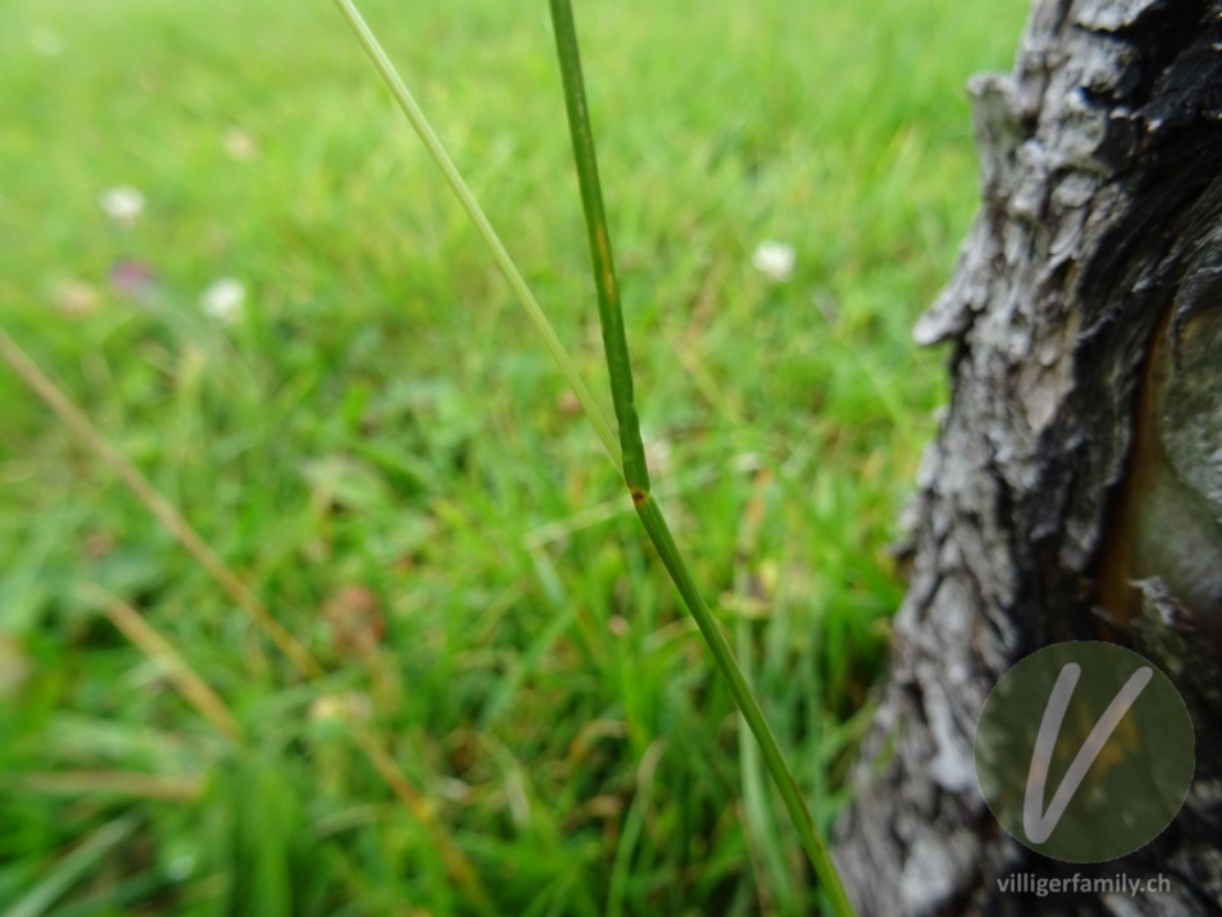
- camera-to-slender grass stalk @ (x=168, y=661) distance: 38.1 centimeters
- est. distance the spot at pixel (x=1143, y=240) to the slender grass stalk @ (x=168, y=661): 37.2 centimeters
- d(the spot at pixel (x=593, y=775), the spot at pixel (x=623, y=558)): 9.1 centimeters
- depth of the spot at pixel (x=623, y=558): 39.4 centimeters
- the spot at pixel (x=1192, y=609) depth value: 17.3 centimeters
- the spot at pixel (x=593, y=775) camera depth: 34.6 centimeters
